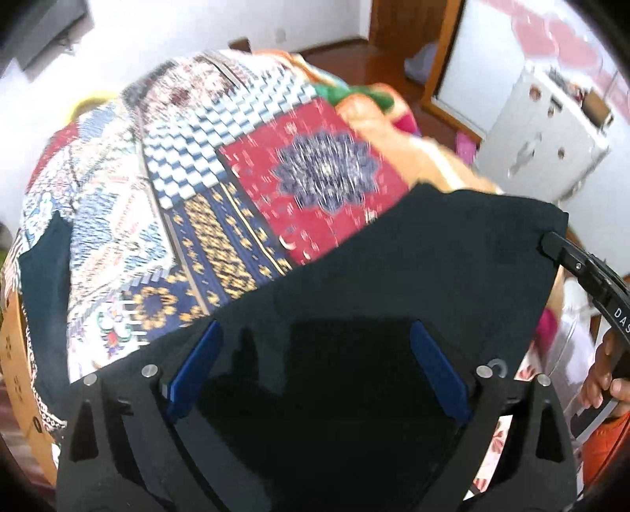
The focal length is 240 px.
camera depth of point x=437, y=158 - 0.258 m
dist point x=364, y=84 to point x=366, y=72 - 0.191 m
depth offset point x=364, y=84 relative to point x=295, y=191 - 0.946 m
point x=366, y=72 depth from viewpoint - 1.257 m
camera-to-point x=358, y=172 distance - 0.257 m
